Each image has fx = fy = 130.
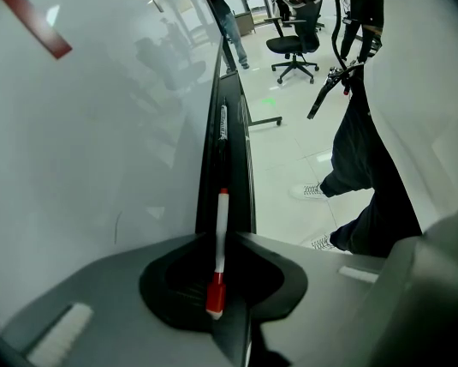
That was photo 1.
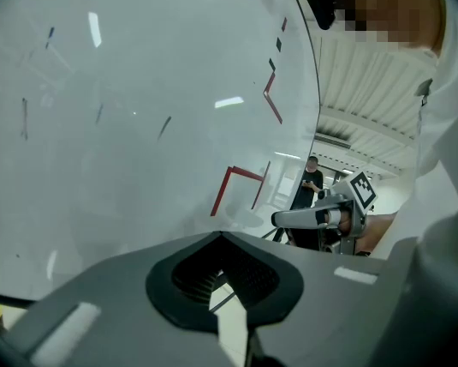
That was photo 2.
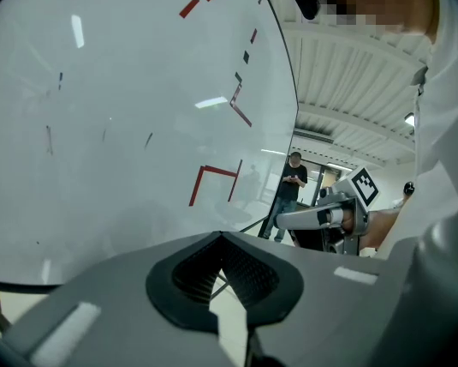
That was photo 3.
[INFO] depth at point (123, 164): 124 mm
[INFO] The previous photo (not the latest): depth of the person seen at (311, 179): 2125 mm
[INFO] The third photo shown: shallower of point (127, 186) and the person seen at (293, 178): point (127, 186)
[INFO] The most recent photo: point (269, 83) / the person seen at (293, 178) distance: 2064 mm
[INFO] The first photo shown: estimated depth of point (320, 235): 741 mm
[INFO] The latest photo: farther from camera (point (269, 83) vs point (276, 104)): point (276, 104)
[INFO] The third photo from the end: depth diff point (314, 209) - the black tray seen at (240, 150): 667 mm
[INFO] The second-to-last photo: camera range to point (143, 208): 111 mm
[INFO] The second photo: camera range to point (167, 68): 77 mm
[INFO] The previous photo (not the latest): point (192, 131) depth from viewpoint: 121 mm
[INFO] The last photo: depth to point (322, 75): 1389 mm
